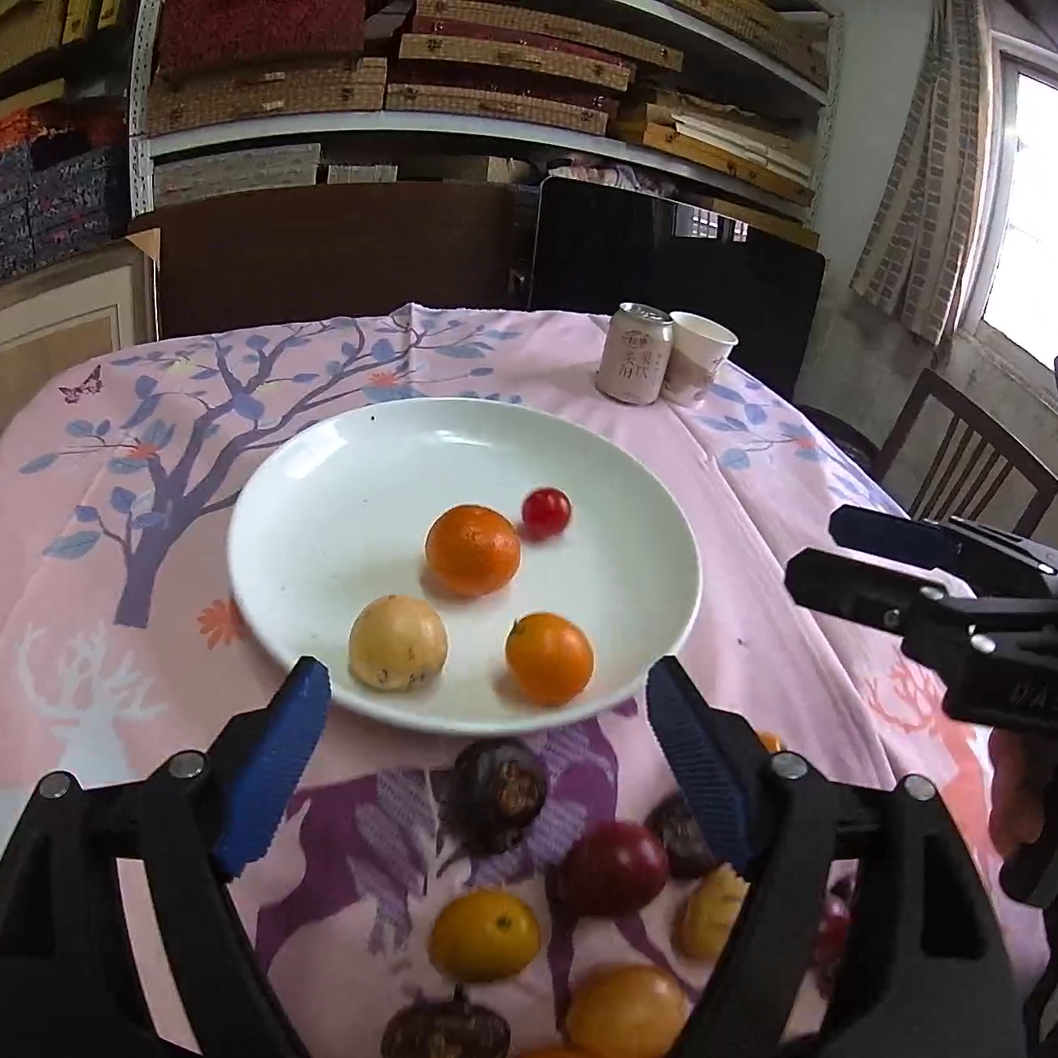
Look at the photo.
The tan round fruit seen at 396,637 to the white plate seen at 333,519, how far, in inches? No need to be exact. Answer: 5 inches
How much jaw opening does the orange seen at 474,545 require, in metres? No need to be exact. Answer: 0.05 metres
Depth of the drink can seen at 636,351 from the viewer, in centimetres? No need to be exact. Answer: 43 centimetres
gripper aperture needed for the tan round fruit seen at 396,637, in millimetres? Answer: 40 millimetres
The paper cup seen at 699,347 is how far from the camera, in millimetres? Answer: 431 millimetres
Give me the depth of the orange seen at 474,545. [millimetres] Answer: 238 millimetres
